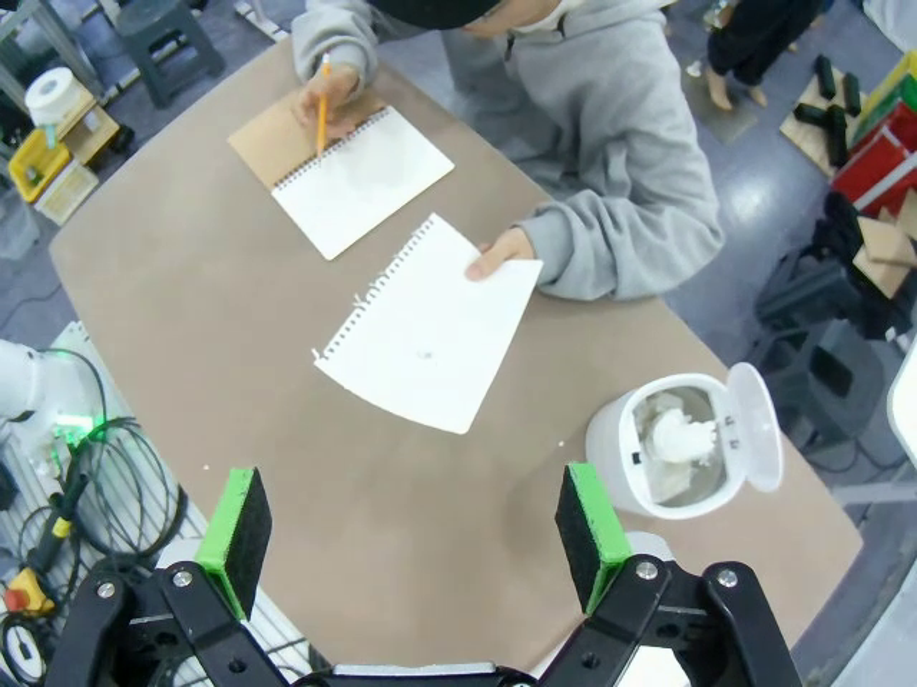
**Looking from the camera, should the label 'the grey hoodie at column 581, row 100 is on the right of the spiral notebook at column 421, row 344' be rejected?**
No

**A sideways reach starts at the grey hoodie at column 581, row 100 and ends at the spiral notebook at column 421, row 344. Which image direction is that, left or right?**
Left

